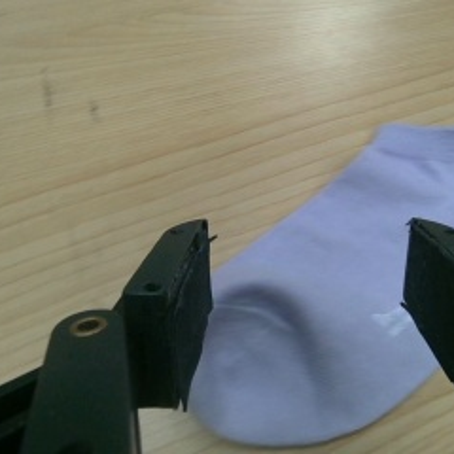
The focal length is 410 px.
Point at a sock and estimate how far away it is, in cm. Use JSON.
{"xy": [318, 356], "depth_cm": 13.9}
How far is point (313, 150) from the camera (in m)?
0.194
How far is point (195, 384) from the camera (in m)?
0.134
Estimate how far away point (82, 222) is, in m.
0.168
